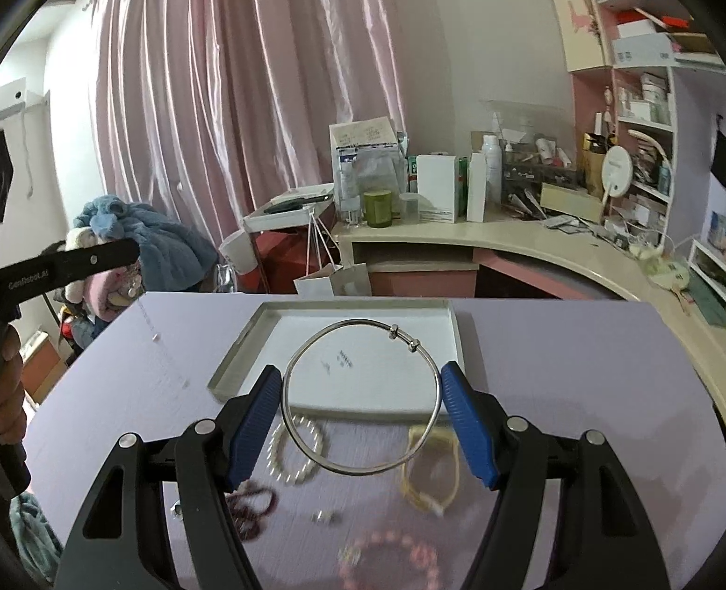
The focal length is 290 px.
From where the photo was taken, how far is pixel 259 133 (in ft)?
3.113

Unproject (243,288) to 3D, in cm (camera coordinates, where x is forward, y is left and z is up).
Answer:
(90.1, 39.7, 2.1)

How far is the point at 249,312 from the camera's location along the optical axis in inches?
18.96

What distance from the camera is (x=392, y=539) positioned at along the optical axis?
172 mm

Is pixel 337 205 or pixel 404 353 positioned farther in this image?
pixel 337 205

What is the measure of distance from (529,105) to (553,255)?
0.652 m

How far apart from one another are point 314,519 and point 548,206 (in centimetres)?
95.5

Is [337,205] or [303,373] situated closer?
[303,373]

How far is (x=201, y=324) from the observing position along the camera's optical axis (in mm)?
466

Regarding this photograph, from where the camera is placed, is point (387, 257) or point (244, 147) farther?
point (244, 147)

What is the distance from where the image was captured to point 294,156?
954mm

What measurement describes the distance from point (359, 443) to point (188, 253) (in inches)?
45.65

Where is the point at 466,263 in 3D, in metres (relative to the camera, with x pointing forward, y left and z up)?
(0.757, -0.285, 0.087)

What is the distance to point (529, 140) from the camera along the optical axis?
0.779 metres

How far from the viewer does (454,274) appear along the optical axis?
77.4 cm

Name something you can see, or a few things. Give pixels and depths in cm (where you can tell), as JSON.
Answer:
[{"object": "yellow bracelet", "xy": [433, 472]}, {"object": "lavender bench", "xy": [572, 364], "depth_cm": 29.1}, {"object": "shallow white tray", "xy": [250, 336], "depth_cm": 40.5}, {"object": "silver bangle", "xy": [362, 397]}, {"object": "dark red beaded string", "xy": [250, 505]}, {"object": "white pearl bracelet", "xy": [296, 450]}]

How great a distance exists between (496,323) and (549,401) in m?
0.149

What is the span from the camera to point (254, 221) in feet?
2.395
